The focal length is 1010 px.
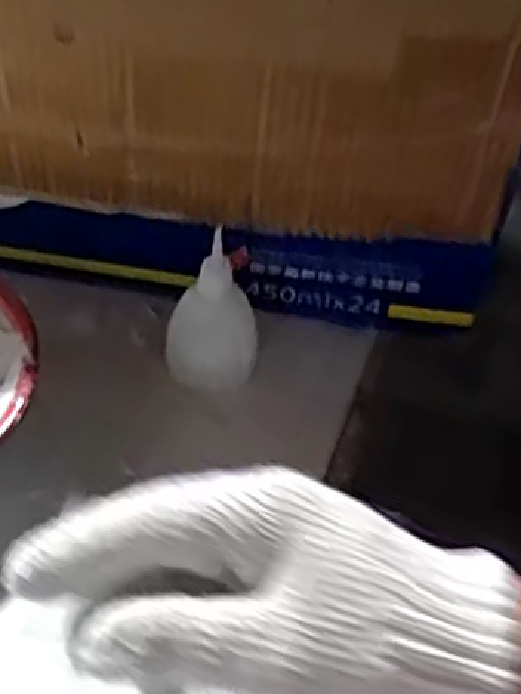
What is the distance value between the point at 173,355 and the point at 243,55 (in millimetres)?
159

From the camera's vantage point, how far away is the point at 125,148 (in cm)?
48.6

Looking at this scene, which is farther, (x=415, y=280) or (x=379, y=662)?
(x=415, y=280)

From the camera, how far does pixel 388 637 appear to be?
28.8 cm

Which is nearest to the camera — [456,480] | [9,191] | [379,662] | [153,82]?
[379,662]

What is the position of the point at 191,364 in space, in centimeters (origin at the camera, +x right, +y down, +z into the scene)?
(-3.6, 0.9, 52.2)

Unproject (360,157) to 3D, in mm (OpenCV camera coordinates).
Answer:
(46, -88, 481)

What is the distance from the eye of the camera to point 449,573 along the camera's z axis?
30.4cm

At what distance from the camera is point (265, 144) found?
478mm

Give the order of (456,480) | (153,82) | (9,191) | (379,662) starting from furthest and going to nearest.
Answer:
(456,480)
(9,191)
(153,82)
(379,662)

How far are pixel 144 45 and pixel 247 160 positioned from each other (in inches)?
3.03

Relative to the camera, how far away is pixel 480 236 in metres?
0.508

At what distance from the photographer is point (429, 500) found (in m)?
1.400

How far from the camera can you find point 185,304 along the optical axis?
501mm

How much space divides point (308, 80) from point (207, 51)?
0.151 ft

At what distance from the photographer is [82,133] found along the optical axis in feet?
1.584

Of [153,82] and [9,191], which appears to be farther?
[9,191]

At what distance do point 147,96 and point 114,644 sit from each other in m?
0.264

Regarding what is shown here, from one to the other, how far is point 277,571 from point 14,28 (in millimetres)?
278

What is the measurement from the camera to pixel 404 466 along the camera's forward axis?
4.553ft

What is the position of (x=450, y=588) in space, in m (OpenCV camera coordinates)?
(0.054, 0.069, 0.298)

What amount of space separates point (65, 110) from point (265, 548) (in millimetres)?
262
